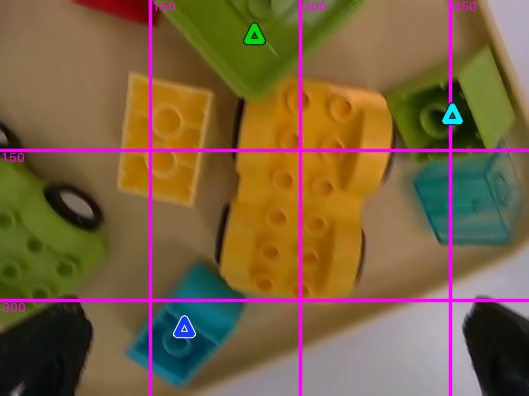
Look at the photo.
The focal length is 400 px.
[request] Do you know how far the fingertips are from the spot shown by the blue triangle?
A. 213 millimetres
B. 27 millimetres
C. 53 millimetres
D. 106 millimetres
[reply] D.
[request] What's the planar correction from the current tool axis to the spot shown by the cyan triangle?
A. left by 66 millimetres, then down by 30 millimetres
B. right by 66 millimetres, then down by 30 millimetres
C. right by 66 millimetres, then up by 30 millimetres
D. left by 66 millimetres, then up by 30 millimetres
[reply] C.
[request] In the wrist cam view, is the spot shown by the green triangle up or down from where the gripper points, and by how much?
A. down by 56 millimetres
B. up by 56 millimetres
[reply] B.
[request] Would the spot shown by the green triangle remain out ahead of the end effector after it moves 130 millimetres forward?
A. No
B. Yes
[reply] A.
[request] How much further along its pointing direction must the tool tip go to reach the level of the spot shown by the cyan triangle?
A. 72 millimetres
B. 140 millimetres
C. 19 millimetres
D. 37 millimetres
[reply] A.
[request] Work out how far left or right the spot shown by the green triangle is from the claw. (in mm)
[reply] left by 8 millimetres
